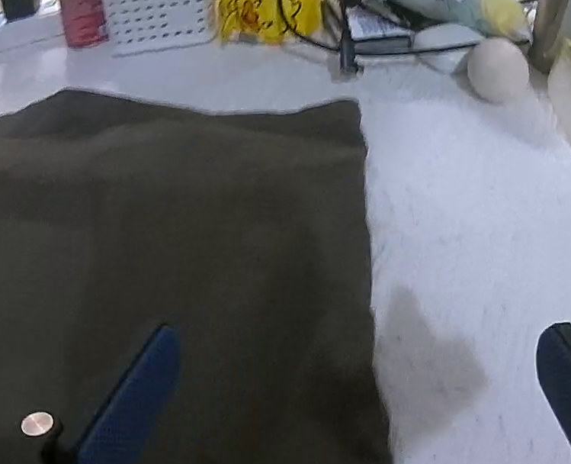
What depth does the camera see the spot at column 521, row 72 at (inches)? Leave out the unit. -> 10.9
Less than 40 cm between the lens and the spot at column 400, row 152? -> Yes.
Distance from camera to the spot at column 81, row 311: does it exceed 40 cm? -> No.
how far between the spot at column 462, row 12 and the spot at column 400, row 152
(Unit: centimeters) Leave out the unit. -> 15.4
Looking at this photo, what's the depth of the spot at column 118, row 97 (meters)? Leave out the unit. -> 0.300
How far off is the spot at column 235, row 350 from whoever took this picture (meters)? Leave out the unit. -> 0.181
